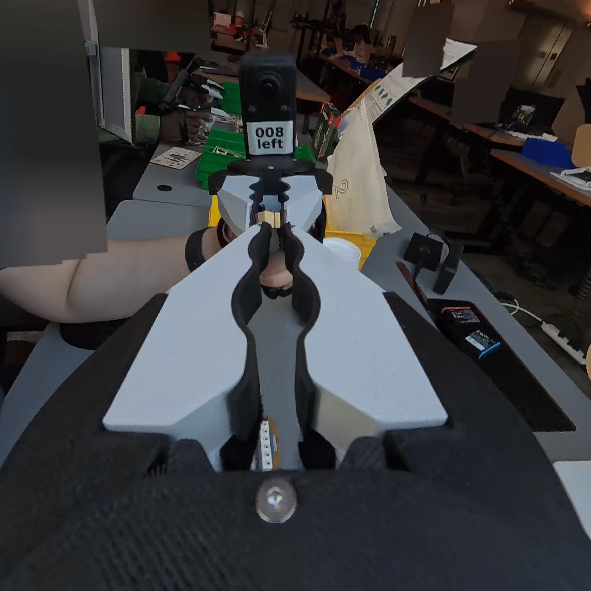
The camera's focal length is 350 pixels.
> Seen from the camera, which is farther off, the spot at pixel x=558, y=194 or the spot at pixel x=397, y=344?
the spot at pixel x=558, y=194
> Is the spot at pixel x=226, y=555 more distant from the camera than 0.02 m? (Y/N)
Y
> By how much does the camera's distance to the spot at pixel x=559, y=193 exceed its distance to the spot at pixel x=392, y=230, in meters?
1.297 m
